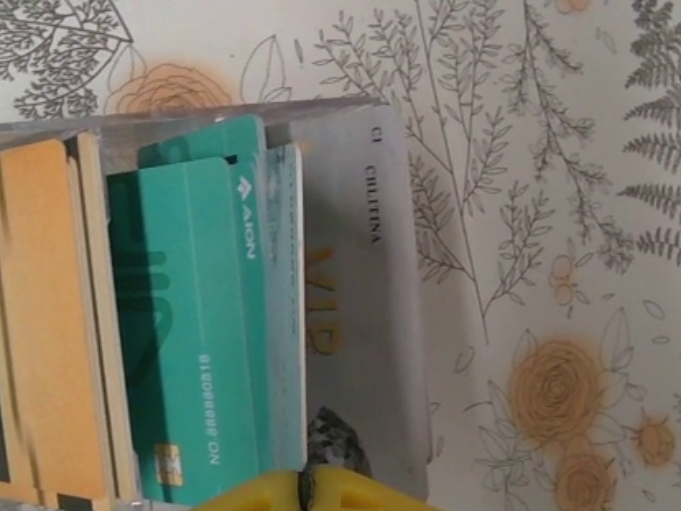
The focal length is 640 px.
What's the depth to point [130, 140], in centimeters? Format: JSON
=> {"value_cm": 15.6}
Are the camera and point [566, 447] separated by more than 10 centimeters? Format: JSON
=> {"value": true}
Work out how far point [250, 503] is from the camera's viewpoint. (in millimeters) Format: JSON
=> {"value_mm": 80}
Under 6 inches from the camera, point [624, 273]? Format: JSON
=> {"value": false}
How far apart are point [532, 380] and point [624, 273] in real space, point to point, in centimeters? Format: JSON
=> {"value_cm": 5.9}
